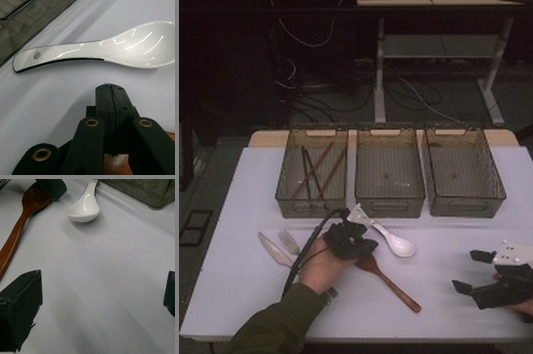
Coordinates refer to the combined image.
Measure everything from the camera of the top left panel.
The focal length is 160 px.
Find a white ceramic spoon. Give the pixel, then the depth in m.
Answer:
[115,50], 0.123 m

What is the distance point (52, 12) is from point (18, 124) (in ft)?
0.314

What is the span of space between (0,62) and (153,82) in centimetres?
12.1

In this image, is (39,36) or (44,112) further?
(39,36)

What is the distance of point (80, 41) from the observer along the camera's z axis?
0.139m

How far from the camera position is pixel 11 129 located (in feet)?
0.354

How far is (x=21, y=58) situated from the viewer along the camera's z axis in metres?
0.121

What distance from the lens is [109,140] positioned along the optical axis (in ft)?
0.257

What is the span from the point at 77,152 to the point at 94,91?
7.1cm

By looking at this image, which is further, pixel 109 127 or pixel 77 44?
pixel 77 44

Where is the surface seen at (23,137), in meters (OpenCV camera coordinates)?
(-0.042, 0.033, 0.107)

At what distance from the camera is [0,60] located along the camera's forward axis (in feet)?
0.394

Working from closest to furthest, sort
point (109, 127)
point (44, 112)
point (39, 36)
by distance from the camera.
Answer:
1. point (109, 127)
2. point (44, 112)
3. point (39, 36)

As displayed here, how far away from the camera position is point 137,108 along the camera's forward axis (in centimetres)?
11.9

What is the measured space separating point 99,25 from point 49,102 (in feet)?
0.280

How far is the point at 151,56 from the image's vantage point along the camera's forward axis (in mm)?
123

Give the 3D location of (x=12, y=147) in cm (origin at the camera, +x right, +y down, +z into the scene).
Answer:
(-4.8, 3.9, 10.4)

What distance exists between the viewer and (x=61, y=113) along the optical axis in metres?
0.114
